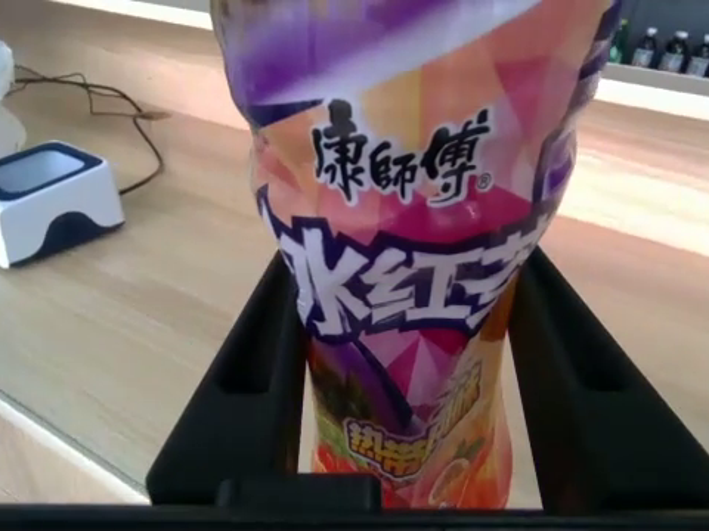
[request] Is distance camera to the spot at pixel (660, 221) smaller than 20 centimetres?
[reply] No.
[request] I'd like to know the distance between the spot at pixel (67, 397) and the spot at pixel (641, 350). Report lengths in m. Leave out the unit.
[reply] 0.41
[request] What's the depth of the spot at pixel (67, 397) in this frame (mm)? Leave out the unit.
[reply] 299
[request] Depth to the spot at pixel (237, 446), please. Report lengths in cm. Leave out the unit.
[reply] 7
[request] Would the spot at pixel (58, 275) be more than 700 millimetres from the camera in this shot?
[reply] No.
